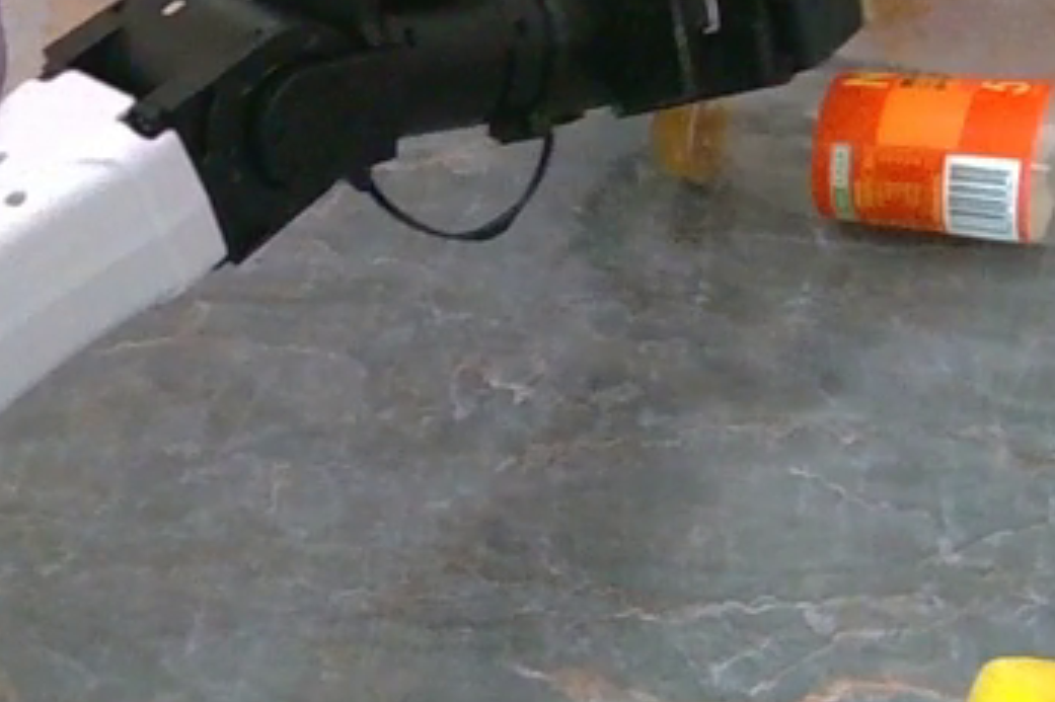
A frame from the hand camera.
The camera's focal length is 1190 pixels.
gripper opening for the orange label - 7.1 centimetres.
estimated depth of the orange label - 42.2 centimetres.
